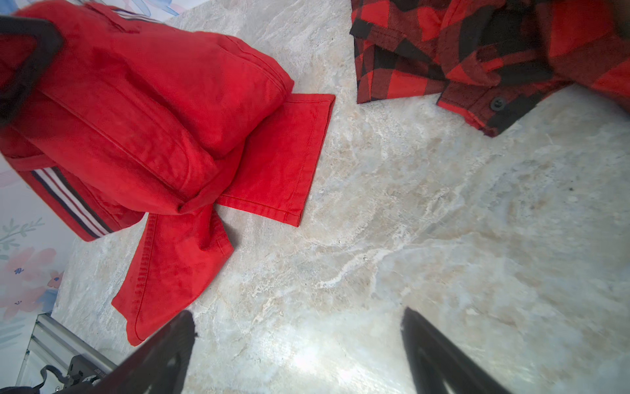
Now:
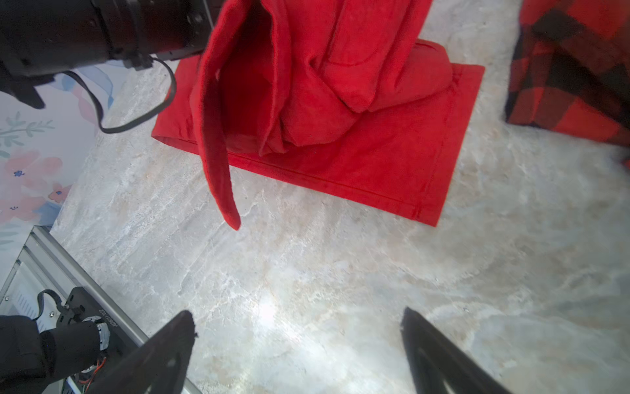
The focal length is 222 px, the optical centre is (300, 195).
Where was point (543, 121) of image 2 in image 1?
[378, 94]
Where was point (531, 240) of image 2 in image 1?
[397, 185]
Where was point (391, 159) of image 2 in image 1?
[290, 159]
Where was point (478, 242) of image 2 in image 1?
[362, 200]
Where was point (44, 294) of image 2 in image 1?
[47, 370]
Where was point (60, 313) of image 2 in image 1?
[63, 385]
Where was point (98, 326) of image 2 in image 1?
[93, 383]
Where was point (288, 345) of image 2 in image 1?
[244, 342]
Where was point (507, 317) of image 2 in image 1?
[395, 253]
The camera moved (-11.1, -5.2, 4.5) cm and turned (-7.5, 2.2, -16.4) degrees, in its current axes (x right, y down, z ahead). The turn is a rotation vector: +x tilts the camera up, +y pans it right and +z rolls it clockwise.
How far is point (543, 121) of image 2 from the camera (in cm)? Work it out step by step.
In image 1: (378, 94)
Lens distortion: small
Without the rotation = (378, 94) rotated by (7.5, -2.2, 16.4) degrees = (404, 86)
Shift in x = 404 - 543 = -139 px
Pixels from centre = 404 - 300 = 104 px
Depth = (focal length * move right - pixels from centre * move ahead) / shift = (222 * (-11.1) - 104 * 4.5) / (-139) = (-2464.2 - 468) / (-139) = -2932.2 / (-139) = 21.1 cm
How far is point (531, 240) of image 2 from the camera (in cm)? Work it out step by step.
In image 1: (397, 185)
Lens distortion: small
Without the rotation = (397, 185) rotated by (7.5, -2.2, 16.4) degrees = (391, 183)
Shift in x = 391 - 531 = -140 px
Pixels from centre = 391 - 300 = 91 px
Depth = (focal length * move right - pixels from centre * move ahead) / shift = (222 * (-11.1) - 91 * 4.5) / (-140) = (-2464.2 - 409.5) / (-140) = -2873.7 / (-140) = 20.5 cm
